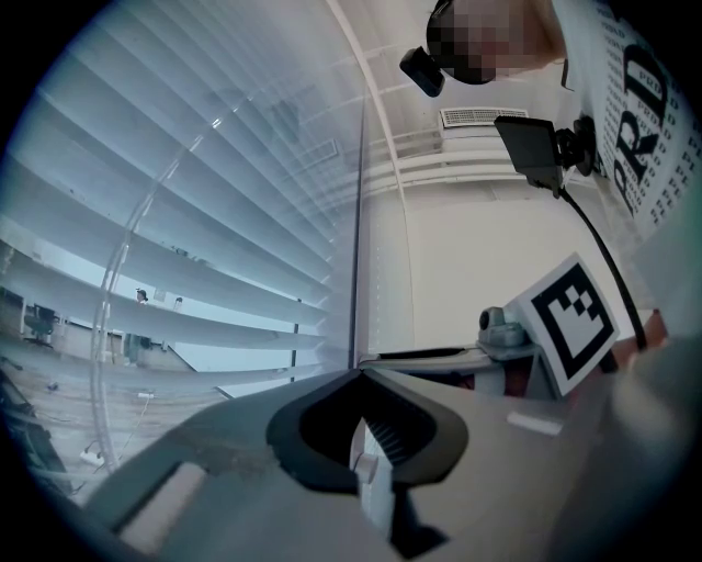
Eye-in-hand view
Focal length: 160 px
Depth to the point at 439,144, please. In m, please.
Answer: 1.54 m.
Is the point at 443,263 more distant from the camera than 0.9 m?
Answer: Yes.
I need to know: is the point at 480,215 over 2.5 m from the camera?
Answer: No.
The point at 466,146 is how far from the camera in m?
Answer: 1.21 m.
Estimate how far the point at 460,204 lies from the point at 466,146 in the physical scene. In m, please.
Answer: 0.68 m.
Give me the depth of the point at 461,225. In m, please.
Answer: 1.61 m.
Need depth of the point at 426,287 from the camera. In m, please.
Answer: 1.54 m.
